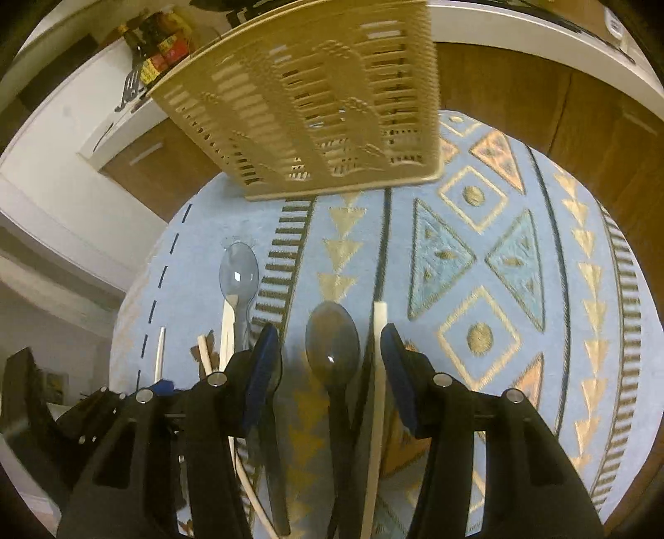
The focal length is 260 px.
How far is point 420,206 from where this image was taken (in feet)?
0.569

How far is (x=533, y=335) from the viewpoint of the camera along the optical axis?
11.5 centimetres

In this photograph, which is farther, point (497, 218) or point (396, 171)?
point (396, 171)

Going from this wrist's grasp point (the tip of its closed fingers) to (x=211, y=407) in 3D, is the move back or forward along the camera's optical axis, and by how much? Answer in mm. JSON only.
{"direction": "back", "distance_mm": 68}

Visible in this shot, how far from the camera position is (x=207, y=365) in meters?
0.177

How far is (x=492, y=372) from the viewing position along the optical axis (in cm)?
11.7

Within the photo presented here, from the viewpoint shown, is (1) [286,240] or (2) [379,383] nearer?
(2) [379,383]

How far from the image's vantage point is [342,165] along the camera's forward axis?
0.573ft

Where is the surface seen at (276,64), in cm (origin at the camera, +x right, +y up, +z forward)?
(-2.8, 10.7, 9.9)

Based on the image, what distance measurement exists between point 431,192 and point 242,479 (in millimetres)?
256

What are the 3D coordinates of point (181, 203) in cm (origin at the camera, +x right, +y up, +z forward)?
(-39.9, 17.8, 58.7)

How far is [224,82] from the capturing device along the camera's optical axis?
0.109 metres

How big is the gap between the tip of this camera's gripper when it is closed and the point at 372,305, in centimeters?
4.1

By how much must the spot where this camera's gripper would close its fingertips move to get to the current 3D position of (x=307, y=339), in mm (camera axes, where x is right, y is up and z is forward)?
(-15, -7, 26)

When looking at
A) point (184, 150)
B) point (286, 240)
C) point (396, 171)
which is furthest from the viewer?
point (184, 150)

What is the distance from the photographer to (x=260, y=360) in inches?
3.57

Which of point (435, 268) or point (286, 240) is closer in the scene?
point (435, 268)

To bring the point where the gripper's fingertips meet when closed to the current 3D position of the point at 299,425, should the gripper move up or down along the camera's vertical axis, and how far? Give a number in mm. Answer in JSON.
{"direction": "down", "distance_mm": 63}

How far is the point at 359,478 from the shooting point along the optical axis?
11.6cm

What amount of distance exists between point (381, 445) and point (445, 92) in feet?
1.263

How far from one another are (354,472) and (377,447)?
2.3 cm

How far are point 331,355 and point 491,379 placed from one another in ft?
0.315

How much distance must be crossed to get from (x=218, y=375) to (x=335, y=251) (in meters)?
0.124

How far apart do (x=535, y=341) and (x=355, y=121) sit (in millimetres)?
173

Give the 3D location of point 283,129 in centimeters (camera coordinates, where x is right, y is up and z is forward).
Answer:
(-3.1, 9.2, 14.7)

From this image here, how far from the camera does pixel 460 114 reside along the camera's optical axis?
7.92 inches

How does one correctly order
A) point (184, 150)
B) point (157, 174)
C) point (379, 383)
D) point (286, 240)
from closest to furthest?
point (379, 383) < point (286, 240) < point (184, 150) < point (157, 174)
